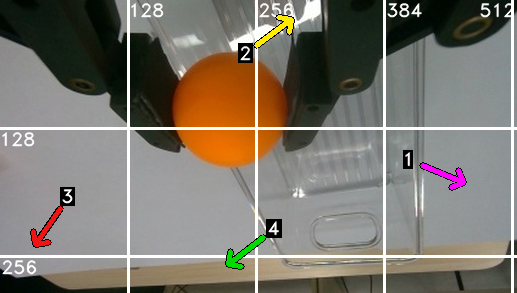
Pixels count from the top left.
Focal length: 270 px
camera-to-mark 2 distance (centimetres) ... 17.0
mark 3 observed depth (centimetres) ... 41.4
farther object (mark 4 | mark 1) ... mark 4
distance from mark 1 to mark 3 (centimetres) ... 57.6
